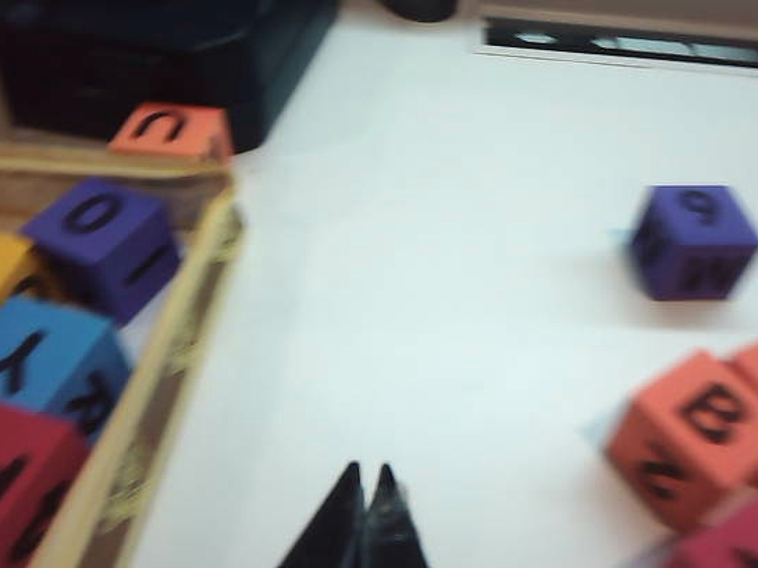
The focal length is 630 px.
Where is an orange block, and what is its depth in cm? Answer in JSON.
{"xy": [697, 436], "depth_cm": 26.6}
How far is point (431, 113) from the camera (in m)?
0.512
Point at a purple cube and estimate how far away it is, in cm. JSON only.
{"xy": [693, 244], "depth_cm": 35.1}
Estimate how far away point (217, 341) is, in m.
0.341
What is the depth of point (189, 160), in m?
0.369
